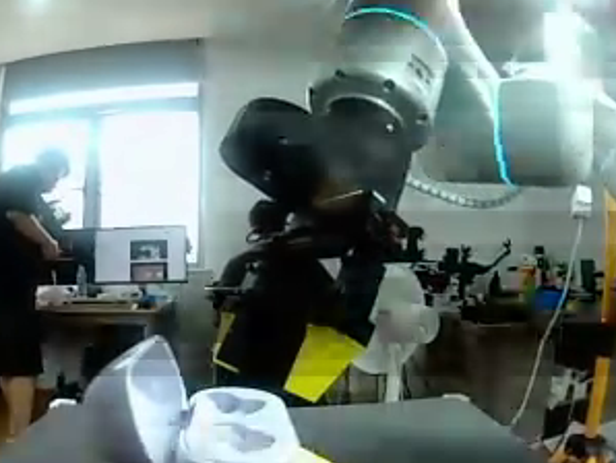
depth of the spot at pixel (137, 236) approximately 93.6 inches
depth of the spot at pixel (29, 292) approximately 61.2 inches
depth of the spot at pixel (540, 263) approximately 93.8 inches
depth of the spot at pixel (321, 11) approximately 103.4 inches
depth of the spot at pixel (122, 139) approximately 110.7 inches
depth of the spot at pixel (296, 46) approximately 115.5 inches
